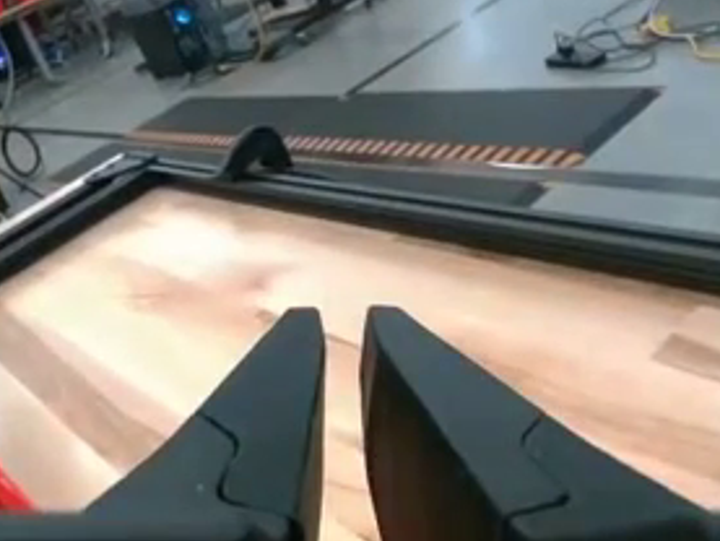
What's the depth of pixel (x=534, y=235) in this frame? No need to be exact. Say it as you would aloud.
forty-six centimetres
Does the gap between the lens and pixel (x=154, y=120) exceed 230 centimetres?
yes
Work out how far pixel (x=627, y=24) is from pixel (x=154, y=120). No need to be exact. Say it as you would aloud.
two hundred fifty-five centimetres
If I'm looking through this camera, how far away is pixel (x=126, y=500)? No need to be exact. Say it as you would aloud.
six centimetres
